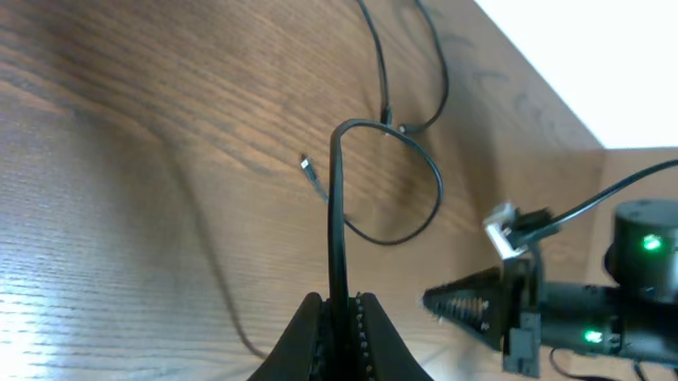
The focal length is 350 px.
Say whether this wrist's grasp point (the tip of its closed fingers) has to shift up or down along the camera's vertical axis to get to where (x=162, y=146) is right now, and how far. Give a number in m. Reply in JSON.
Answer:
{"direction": "up", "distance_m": 0.069}

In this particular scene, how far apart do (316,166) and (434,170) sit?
0.646 feet

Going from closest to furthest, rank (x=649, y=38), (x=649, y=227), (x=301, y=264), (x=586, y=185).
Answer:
(x=649, y=227), (x=301, y=264), (x=649, y=38), (x=586, y=185)

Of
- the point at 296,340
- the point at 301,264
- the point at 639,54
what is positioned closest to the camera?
the point at 296,340

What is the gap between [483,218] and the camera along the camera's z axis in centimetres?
58.3

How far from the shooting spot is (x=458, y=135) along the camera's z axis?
518 millimetres

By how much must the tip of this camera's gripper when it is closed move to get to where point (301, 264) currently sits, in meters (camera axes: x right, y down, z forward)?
(-0.042, 0.043, 0.268)

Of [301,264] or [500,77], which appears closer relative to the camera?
[301,264]

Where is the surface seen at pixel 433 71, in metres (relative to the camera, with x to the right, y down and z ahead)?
(0.127, -0.165, 0.473)

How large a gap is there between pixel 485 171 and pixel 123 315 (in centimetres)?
53.1

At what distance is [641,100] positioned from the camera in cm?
68.3

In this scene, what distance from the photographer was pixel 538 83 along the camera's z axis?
67.1 centimetres

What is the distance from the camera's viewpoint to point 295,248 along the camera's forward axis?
35.7 centimetres

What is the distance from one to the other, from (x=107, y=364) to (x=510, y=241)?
0.33 m

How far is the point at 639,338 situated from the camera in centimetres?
25.4

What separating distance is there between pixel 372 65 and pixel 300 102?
11.1cm

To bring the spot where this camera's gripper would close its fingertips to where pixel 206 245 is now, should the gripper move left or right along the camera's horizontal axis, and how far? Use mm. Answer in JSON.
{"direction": "left", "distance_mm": 118}

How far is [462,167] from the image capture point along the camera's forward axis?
20.97 inches

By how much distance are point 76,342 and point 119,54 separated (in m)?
0.21

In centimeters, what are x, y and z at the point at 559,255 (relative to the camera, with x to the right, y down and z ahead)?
(51.5, 15.2, 80.6)

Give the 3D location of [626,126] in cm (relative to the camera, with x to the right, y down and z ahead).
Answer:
(67.6, -15.4, 80.7)

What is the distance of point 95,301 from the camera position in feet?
0.83

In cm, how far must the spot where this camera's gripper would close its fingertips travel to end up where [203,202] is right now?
23.4

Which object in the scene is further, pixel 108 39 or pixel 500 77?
pixel 500 77

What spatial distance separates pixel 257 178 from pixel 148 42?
0.14 meters

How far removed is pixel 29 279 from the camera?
0.23 metres

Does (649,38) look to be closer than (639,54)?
Yes
